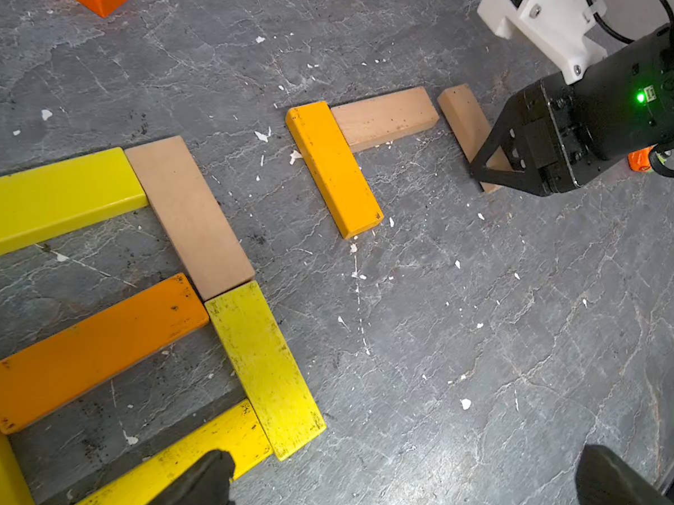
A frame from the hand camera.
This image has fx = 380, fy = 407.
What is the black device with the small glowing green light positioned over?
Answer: It is positioned over a plain tan wooden block.
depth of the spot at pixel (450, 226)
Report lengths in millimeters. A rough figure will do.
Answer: 291 mm
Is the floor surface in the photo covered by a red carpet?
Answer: No, it isn't.
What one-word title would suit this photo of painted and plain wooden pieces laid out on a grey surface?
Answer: Blocks
